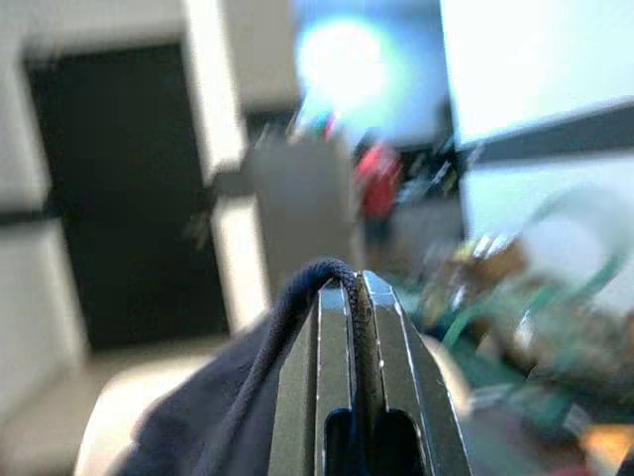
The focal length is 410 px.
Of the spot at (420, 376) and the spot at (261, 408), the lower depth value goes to the spot at (420, 376).
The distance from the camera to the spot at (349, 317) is 9 cm.
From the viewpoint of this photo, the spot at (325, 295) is 9 cm away.
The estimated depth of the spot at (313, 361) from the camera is 8 cm.
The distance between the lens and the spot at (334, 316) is 8 cm.
